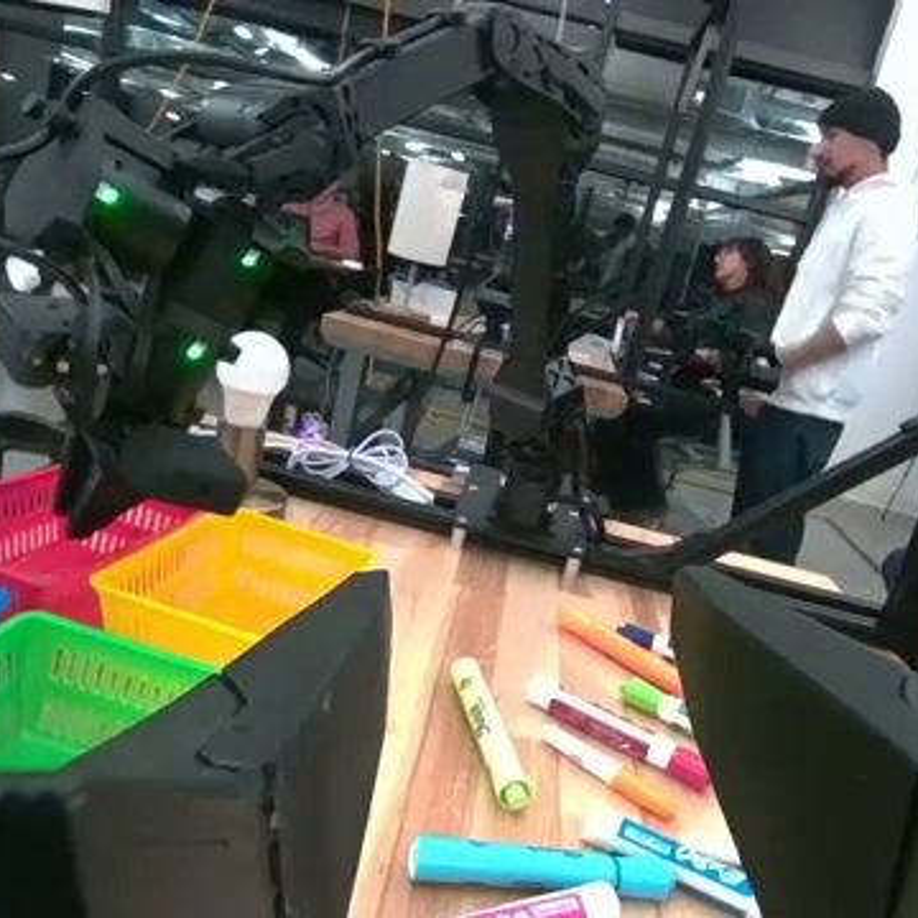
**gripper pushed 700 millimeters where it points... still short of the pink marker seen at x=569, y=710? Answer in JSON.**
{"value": false}

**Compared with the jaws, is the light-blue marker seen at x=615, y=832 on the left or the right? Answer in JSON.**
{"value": "right"}

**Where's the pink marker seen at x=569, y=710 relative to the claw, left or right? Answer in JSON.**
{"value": "right"}

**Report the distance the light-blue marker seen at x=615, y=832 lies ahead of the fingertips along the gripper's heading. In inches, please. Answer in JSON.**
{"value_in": 8}

